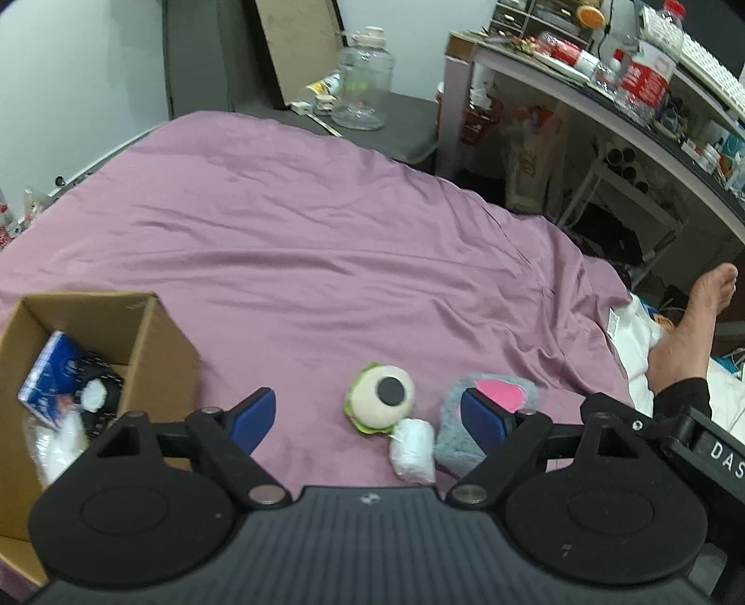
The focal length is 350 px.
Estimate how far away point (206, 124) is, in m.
0.511
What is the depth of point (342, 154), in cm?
47.7
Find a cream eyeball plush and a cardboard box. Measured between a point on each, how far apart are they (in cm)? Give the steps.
Cream eyeball plush: at (378, 399), depth ≈ 24.7 cm
Cardboard box: at (130, 328), depth ≈ 20.4 cm
Offset in the image plane ≈ 18.4 cm
Depth offset = 24.7 − 20.4 = 4.3 cm
Total distance = √(offset in the image plane² + depth offset²) = √(18.4² + 4.3²) = 18.9 cm
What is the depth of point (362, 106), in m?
0.606
